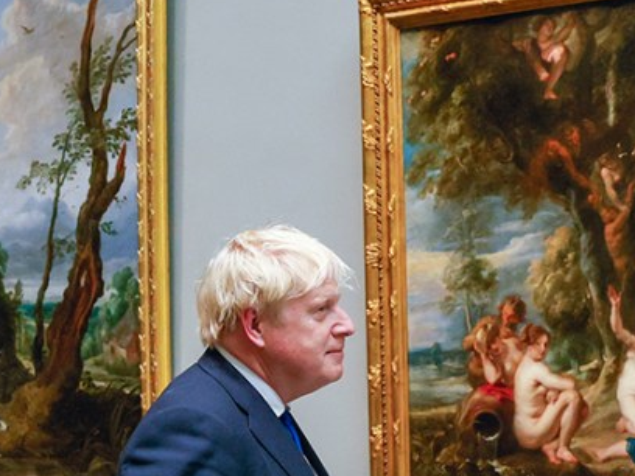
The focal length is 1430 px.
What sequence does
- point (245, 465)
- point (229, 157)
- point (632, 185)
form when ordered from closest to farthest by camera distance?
point (245, 465), point (632, 185), point (229, 157)

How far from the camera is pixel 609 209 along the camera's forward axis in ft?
18.8

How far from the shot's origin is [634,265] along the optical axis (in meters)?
5.68

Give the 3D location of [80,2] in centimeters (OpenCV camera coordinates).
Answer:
(-120, -119, 736)

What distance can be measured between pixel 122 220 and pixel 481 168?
77.5 inches

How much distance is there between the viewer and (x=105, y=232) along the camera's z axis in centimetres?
716

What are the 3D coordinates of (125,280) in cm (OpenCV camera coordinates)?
(-95, 21, 708)

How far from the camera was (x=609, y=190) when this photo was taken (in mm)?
5748

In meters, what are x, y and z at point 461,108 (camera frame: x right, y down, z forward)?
(0.61, -0.55, 6.12)

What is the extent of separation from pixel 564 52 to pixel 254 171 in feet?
5.53

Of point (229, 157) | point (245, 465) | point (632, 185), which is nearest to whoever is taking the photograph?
point (245, 465)

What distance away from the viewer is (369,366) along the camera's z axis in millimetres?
6253

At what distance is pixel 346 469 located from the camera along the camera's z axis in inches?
257

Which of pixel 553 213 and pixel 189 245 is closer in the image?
pixel 553 213

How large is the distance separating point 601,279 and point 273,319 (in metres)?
2.08

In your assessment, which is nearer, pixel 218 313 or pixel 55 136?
pixel 218 313

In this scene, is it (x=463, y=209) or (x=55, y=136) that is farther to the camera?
(x=55, y=136)

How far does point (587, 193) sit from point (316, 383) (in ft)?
6.73

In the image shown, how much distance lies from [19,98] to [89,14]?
0.64 metres

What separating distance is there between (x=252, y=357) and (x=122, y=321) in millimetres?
3041

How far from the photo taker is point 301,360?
13.5 ft

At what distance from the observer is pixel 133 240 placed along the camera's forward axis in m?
7.06

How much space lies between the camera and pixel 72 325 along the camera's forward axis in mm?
7279
